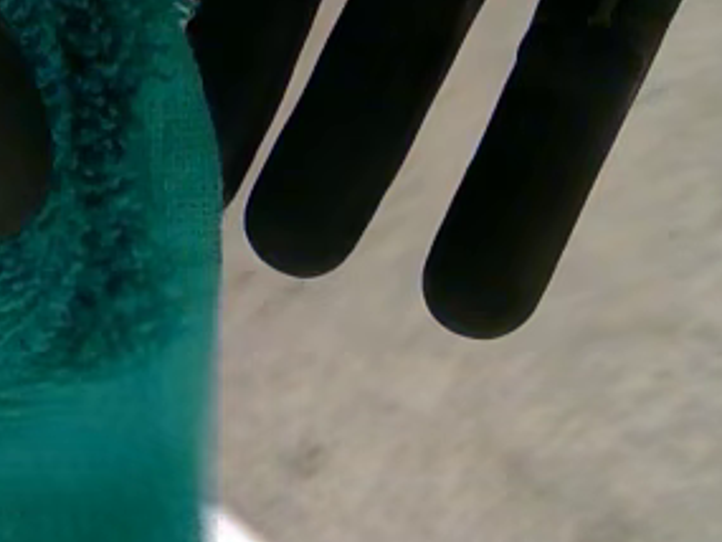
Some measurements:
> How far away from the viewer does the spot at pixel <338, 452> sit? In cm, please. Digits only.
71.3
> How do the spot at pixel <675, 236> and the spot at pixel <317, 208> compare, which is closer to the camera?
spot at pixel <317, 208>
> Depth of the spot at pixel <616, 479> from the viewer? In cm, please. Digits only.
68.0
> What's the range from the camera to the spot at pixel <718, 495>? In cm, please. Digits only.
67.0
> Depth of the spot at pixel <675, 365> from the viewer? In cm, please. Digits only.
66.9
